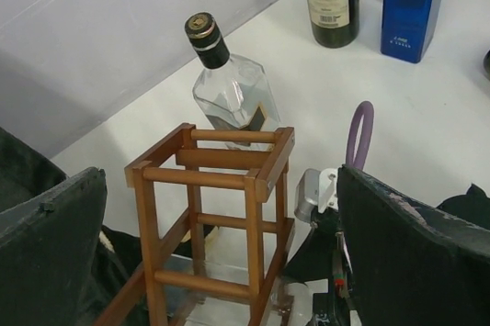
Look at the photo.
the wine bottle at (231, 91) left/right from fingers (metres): right: 0.010
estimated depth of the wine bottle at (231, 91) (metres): 0.405
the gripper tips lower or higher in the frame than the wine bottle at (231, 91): lower
